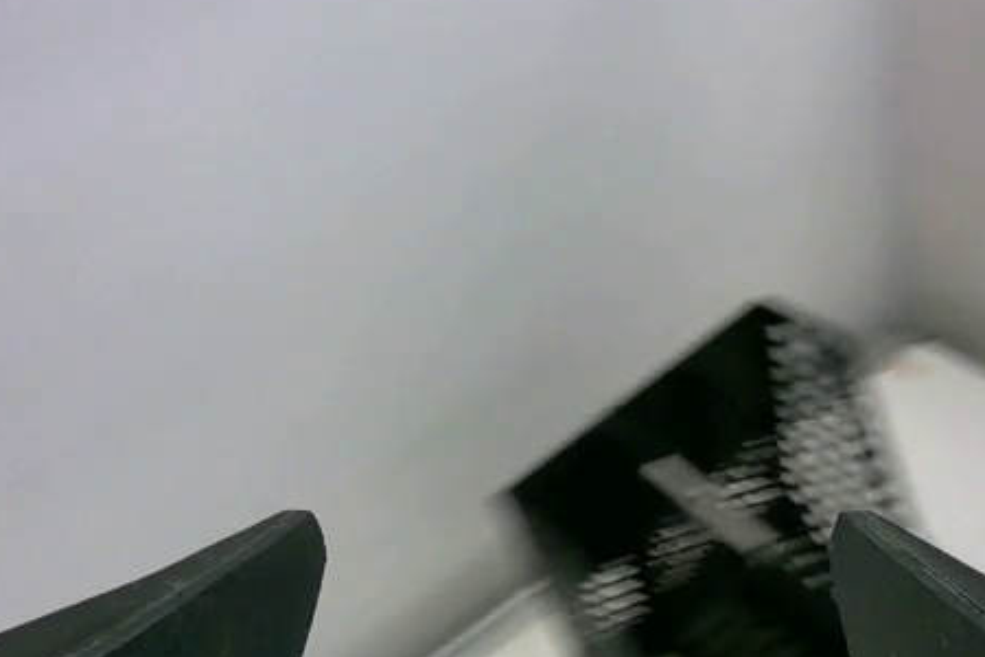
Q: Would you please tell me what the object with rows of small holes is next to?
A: A pale wall
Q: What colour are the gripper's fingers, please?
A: Dark grey
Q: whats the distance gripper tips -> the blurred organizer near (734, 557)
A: 0.357 m
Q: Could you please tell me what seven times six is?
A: Seven times six is forty-two.
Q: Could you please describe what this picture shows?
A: A blurry, tilted view from a gripper shows a dark container with perforated sides near a pale wall, with two dark gripper fingers at the bottom corners.
